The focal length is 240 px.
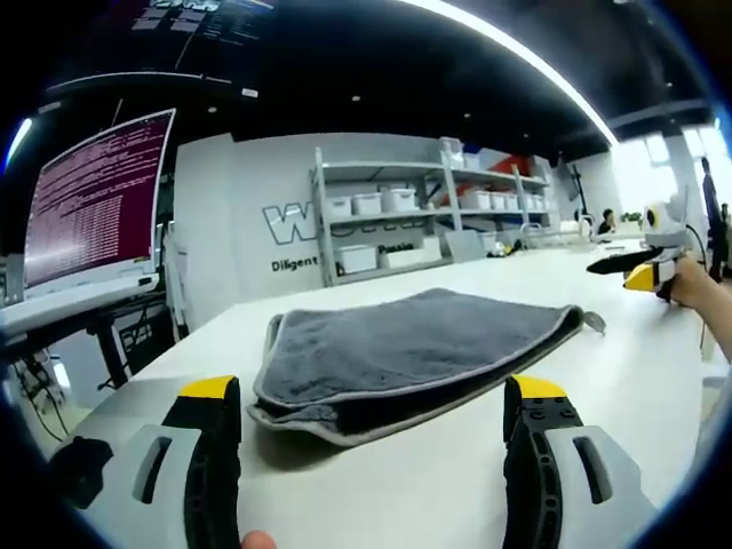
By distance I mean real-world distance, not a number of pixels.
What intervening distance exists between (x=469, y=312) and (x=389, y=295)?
340 millimetres

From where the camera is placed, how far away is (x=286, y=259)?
2.668 meters

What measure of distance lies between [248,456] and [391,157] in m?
3.498

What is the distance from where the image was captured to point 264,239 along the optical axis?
8.433 feet

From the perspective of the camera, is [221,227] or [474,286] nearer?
[474,286]

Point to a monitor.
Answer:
(92, 212)

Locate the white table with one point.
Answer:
(459, 480)

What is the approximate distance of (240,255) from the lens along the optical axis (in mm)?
2464

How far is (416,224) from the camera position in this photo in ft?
10.625

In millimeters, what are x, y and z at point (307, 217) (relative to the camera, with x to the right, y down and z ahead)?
(-751, -669, 2745)

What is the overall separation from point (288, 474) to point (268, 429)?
54 millimetres

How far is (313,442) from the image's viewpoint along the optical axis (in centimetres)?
13.0

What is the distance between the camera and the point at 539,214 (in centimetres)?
378.2

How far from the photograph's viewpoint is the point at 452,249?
2298 mm

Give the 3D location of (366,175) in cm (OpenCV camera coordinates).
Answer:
(-4.9, -117.1, 270.7)

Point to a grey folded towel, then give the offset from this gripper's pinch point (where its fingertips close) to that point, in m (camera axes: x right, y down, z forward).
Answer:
(400, 349), offset (0.031, 0.021, 0.099)

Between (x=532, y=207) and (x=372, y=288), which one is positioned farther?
(x=532, y=207)

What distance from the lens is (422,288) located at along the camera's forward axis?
0.691 m

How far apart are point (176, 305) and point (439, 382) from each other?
100.26 inches
